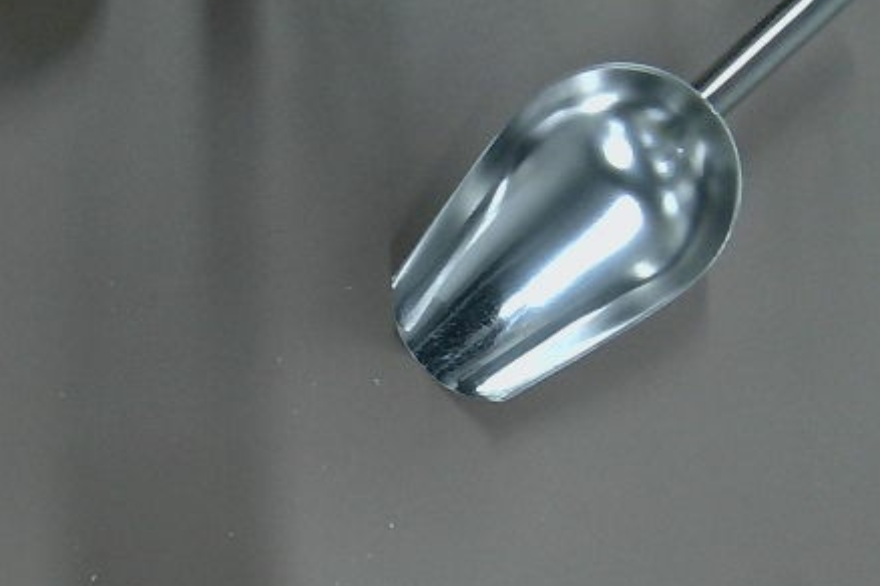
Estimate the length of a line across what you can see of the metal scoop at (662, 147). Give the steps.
Real size: about 8.1 cm
Opposite edges: (586, 71), (734, 219)
Size in pixels = sqrt((734 - 586)^2 + (219 - 71)^2) = 209 px
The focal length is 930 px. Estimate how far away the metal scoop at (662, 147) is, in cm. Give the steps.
Distance = focal length * real size / size in pixels = 930 * 8.1 / 209 = 36.0 cm
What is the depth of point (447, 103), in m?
0.405
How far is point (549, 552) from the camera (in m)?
0.398
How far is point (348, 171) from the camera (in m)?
0.407
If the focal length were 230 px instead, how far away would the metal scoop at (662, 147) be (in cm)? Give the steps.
Distance = focal length * real size / size in pixels = 230 * 8.1 / 209 = 8.9 cm
